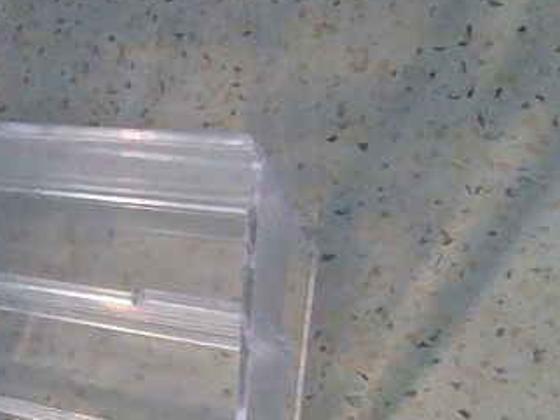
Pixel [250, 105] lies at roughly 19 cm from the camera.
Pixel [321, 152] lies at roughly 19 cm from the camera.
Pixel [128, 119] lies at roughly 20 cm from the camera.
Pixel [492, 196] lies at roughly 18 cm from the camera.
Pixel [157, 349] lies at roughly 20 cm from the camera.
Pixel [133, 241] lies at roughly 20 cm from the camera.
The range from the camera to pixel [510, 107] is 18 cm.
The estimated distance from pixel [157, 349] to pixel [250, 105] is 8 cm.
